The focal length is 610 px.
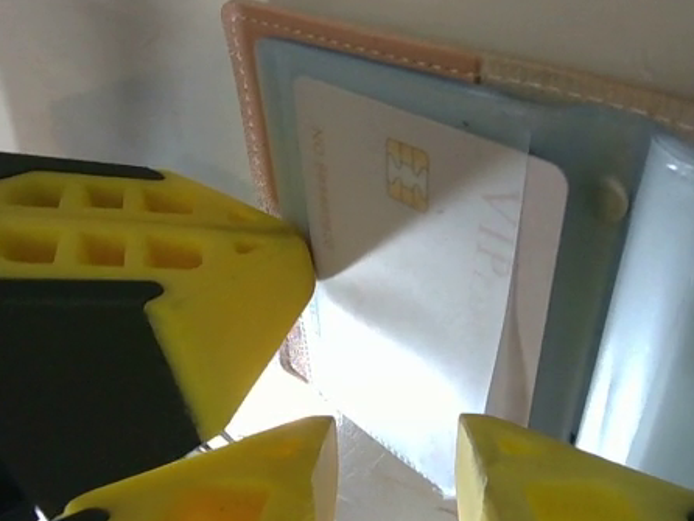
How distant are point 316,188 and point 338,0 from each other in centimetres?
3.5

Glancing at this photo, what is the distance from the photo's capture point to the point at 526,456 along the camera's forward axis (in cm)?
7.6

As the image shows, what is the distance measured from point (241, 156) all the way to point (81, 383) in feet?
0.22

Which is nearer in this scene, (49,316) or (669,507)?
(669,507)

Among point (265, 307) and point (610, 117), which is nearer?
point (610, 117)

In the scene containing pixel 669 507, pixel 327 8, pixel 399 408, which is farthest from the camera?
pixel 399 408

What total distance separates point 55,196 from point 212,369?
5.1 cm

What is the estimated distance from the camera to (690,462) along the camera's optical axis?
83 millimetres

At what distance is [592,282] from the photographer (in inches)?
3.26

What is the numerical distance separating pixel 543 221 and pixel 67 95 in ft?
0.62

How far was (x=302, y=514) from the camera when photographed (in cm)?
6.7

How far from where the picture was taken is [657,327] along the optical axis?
0.252 ft

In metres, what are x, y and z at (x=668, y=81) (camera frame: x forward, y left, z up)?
(0.070, -0.039, 0.022)

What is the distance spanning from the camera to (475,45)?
8.7cm

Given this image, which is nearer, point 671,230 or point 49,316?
point 671,230

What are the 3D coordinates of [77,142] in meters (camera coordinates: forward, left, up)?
(0.228, 0.099, 0.044)

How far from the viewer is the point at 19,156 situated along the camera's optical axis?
0.14 m

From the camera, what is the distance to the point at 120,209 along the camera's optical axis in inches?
5.21

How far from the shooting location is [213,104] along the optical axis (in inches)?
5.82

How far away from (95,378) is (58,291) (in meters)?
0.02

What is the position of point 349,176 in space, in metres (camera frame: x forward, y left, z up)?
(0.109, -0.001, 0.015)

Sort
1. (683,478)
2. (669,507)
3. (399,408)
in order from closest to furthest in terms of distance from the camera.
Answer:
(669,507) → (683,478) → (399,408)
